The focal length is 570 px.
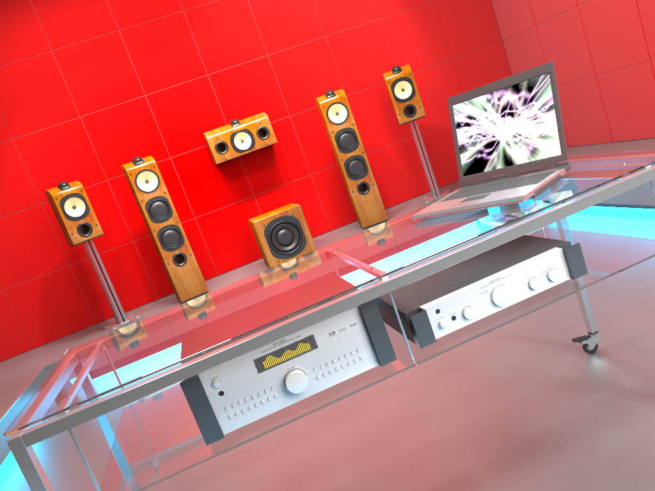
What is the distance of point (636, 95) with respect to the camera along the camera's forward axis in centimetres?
378

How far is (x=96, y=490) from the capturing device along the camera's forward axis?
2.25 metres

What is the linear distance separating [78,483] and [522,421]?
5.97ft

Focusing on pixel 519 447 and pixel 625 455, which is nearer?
pixel 625 455

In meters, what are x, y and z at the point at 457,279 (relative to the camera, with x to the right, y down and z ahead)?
(0.31, 0.08, 1.35)

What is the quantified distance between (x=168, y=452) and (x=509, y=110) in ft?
4.06

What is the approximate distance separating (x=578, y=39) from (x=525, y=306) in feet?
11.5

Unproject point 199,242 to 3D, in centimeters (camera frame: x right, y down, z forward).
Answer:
(-102, -2, 452)

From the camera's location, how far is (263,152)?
4559 mm

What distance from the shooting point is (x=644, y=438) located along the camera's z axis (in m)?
1.46

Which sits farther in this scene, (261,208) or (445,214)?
(261,208)

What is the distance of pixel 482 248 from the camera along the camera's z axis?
121cm

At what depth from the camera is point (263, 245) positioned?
4018mm

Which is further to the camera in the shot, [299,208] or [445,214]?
[299,208]

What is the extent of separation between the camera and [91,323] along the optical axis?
14.4 ft

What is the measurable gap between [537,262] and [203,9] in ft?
12.6

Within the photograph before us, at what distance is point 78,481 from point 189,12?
3375 mm

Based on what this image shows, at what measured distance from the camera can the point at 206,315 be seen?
137 cm

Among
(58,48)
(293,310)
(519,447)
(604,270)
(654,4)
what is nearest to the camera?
(293,310)

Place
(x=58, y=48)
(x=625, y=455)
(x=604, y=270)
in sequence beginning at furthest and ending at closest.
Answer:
1. (x=58, y=48)
2. (x=625, y=455)
3. (x=604, y=270)

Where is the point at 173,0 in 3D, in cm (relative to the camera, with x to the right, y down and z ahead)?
(-117, -185, 429)

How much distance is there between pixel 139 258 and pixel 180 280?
65 cm

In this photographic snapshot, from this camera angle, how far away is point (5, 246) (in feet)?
13.8
